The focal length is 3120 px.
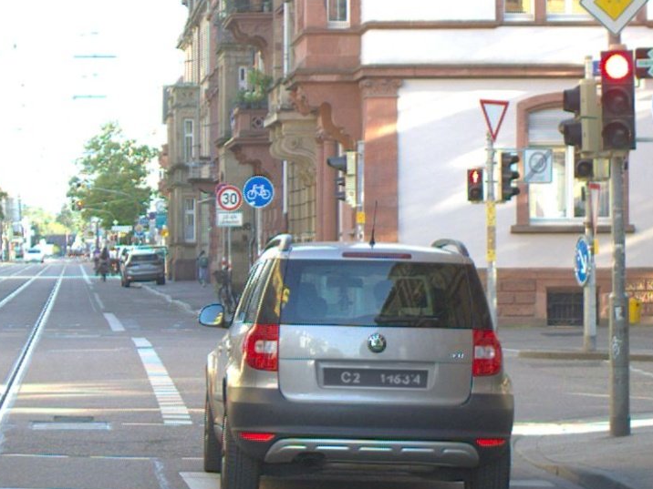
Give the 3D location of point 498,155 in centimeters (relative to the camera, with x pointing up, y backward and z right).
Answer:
(165, -5847, 319)

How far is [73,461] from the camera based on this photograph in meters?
23.2

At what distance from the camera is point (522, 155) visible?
52.9m

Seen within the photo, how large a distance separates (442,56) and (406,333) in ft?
131

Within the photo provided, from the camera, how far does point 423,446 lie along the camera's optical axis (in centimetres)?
1870

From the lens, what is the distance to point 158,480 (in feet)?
70.5

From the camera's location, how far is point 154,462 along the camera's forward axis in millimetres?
23460

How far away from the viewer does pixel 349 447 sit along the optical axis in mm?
18606

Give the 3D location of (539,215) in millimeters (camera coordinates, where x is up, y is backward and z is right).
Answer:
(537, -58502, 3955)

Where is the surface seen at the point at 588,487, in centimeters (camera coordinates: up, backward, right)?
(-170, -2199, 183)

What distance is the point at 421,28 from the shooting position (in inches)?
2298

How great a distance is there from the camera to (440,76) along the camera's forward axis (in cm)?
5841

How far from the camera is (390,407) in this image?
18.7 meters
